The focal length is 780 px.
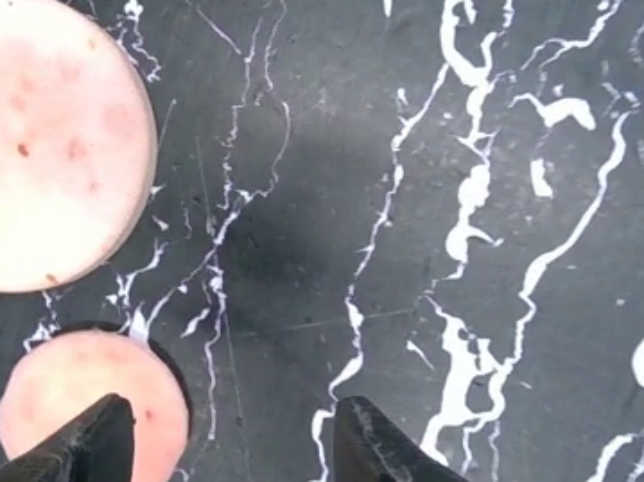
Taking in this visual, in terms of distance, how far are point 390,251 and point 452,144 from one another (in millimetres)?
37

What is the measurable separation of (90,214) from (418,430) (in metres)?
0.121

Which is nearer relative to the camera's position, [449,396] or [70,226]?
[70,226]

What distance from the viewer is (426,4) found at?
0.767ft

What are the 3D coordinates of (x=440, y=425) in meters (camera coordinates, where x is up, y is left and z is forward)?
(-0.059, -0.037, 0.245)

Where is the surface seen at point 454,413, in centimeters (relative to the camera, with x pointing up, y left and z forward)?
(-5.5, -4.2, 24.5)

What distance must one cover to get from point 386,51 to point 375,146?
27 millimetres

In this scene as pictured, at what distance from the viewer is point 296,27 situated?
0.765 feet

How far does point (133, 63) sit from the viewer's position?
23.1 cm

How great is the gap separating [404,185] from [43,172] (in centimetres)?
10.6

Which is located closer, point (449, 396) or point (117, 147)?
point (117, 147)

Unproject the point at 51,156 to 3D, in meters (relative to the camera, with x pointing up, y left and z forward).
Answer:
(0.024, 0.078, 0.222)

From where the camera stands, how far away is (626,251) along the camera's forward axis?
242mm

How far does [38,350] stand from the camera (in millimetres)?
230

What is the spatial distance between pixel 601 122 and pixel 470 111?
0.038 metres

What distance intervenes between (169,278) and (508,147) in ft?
0.358

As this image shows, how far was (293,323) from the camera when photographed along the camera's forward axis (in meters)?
0.241

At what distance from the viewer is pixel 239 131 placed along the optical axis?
0.235 meters

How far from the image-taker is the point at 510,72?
236 millimetres

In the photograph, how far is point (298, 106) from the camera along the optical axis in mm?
235
